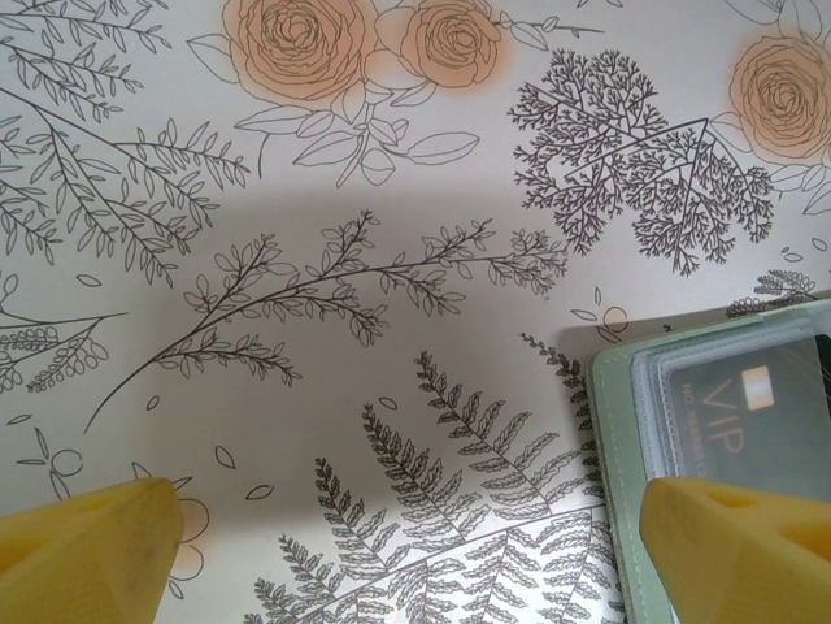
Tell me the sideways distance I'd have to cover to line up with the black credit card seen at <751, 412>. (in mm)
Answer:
right 88mm
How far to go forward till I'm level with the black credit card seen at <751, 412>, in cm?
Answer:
about 4.2cm
